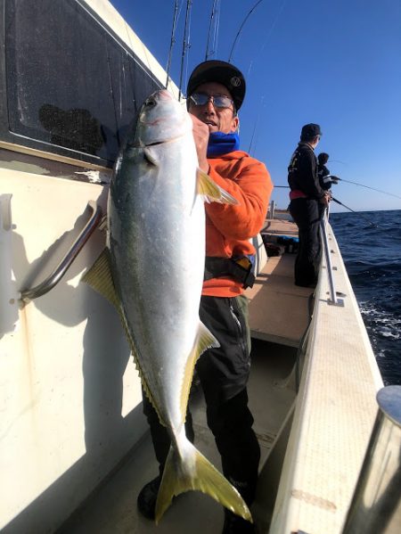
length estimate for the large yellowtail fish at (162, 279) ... 3.5 feet
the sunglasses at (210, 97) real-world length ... 0.5 feet
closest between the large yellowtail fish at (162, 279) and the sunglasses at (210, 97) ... The large yellowtail fish
